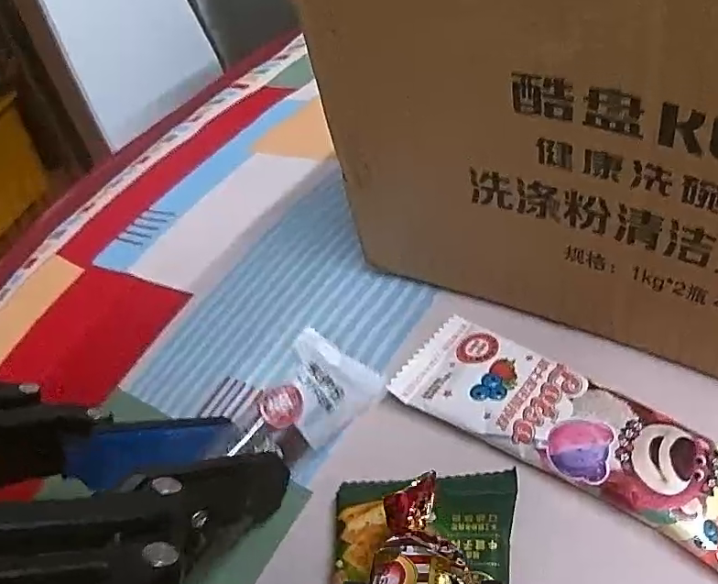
Q: Which lies at the greater depth: the spot at pixel (57, 251) or the spot at pixel (568, 448)?
A: spot at pixel (57, 251)
Q: What is the depth value of the spot at pixel (125, 14) in centimetres? Number only.
A: 85.3
Q: which one closer to camera, the spot at pixel (204, 70) or the spot at pixel (194, 477)?
A: spot at pixel (194, 477)
Q: How much distance separates the camera from the spot at pixel (632, 106) in centimetres? Number only.
A: 11.8
Q: Estimate the distance that separates the spot at pixel (204, 70) and the spot at pixel (641, 162). Use centimetres. Number only.
A: 105.5
Q: What's the distance to the spot at pixel (641, 162) from the camera position in centimetres? Number only.
A: 12.7
Q: Estimate how far the spot at pixel (194, 477) lies from the spot at pixel (57, 251) in the physical scene. Use centimetres. Number only.
A: 26.3
